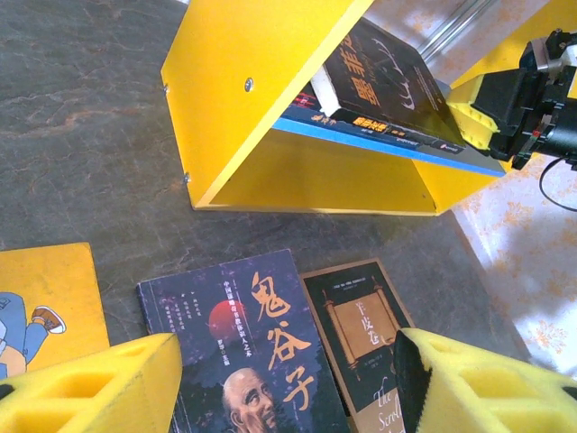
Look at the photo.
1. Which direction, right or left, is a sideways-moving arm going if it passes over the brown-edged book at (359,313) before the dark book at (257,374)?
left
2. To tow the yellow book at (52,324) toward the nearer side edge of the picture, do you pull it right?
no
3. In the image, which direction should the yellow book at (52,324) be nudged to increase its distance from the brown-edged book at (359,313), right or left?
left
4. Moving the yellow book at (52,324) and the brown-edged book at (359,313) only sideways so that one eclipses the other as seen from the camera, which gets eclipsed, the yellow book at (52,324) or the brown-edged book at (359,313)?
the brown-edged book
